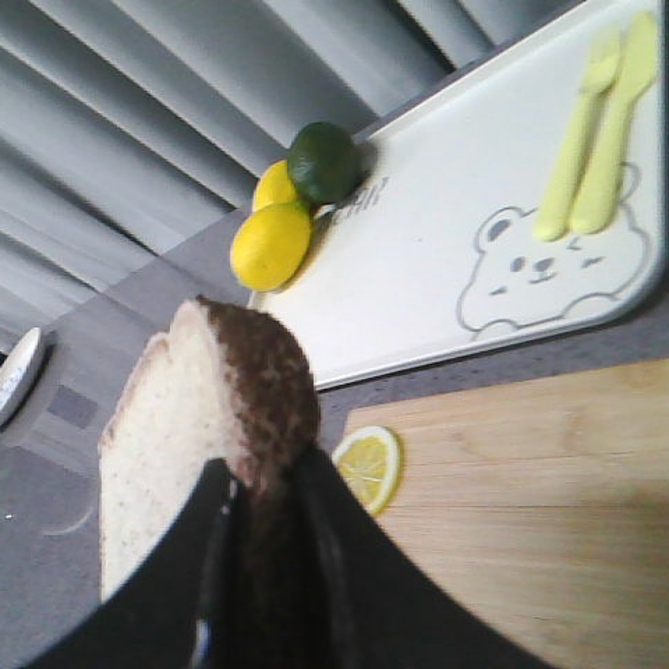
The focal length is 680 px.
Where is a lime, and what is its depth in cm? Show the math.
Position in the image: (325, 156)
Opposite edges: (324, 121), (324, 202)
Size in the image = 202 - 121 = 81 px
Actual size ≈ 7.3 cm
Distance from the camera = focal length × actual size / size in the image = 680 × 7.3 / 81 = 61.3 cm
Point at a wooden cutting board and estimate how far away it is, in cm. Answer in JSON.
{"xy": [551, 501], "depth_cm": 29.0}
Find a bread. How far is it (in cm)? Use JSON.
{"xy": [219, 386], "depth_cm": 11.1}
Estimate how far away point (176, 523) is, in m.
0.09
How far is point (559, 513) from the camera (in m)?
0.28
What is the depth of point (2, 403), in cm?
120.3
